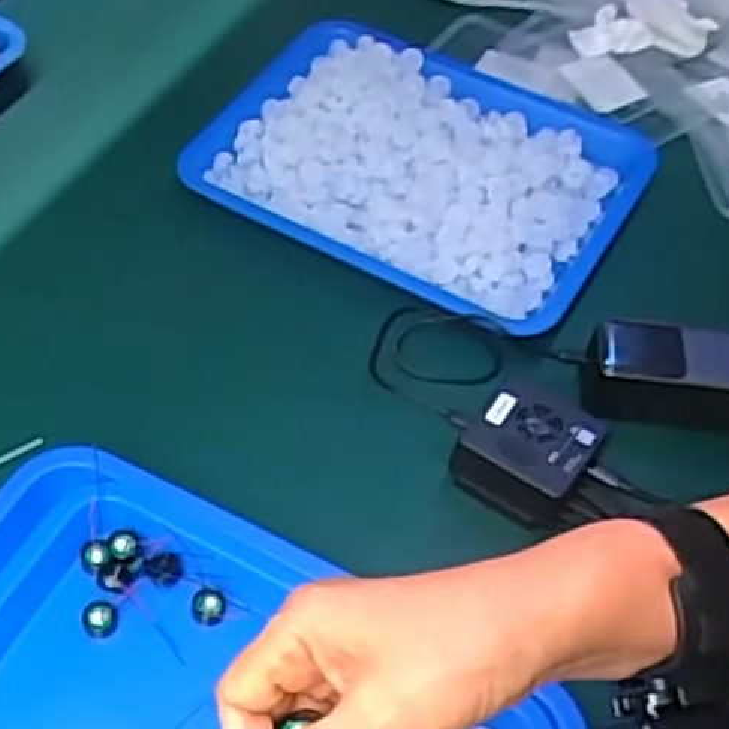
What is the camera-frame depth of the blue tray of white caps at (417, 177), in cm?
83.2
